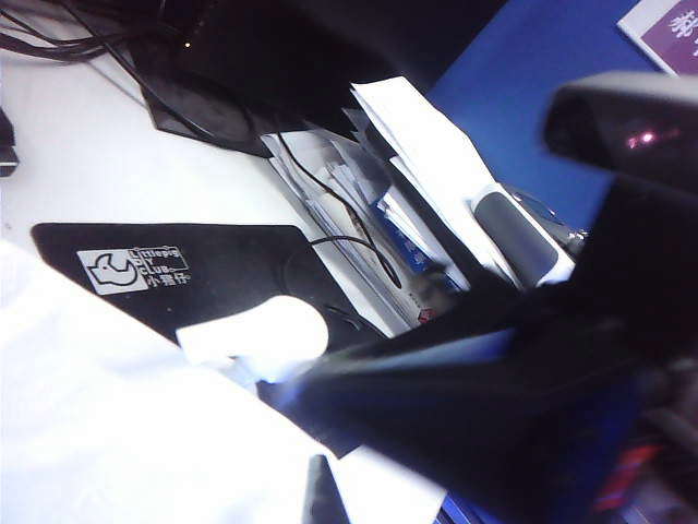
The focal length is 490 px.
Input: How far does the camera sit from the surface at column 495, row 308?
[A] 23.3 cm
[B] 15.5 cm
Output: [B] 15.5 cm
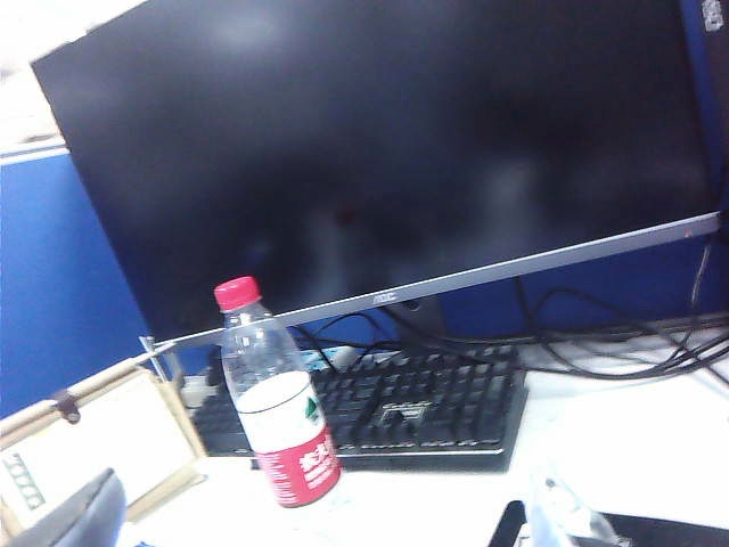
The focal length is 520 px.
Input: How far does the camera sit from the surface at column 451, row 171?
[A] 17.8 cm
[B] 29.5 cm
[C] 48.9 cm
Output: [C] 48.9 cm
